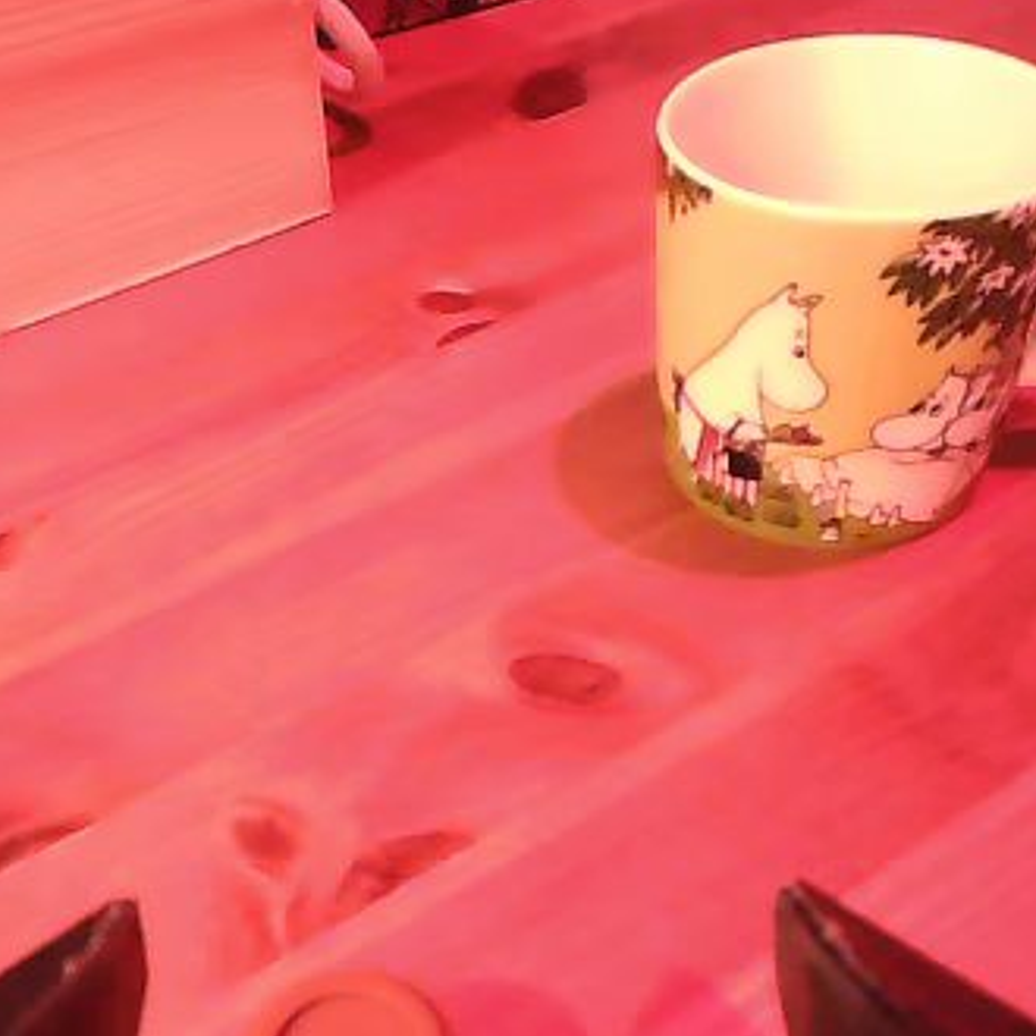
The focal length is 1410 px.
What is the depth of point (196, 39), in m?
0.377
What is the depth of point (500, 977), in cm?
23.2
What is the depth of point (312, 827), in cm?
25.8
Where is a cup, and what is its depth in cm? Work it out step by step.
Pixel: (871, 375)
Edge pixels: (933, 39), (933, 525)
Size in the image = 525 - 39 = 486 px
Physical size ~ 10.2 cm
Distance = focal length * physical size / size in the image = 1410 * 10.2 / 486 = 29.6 cm
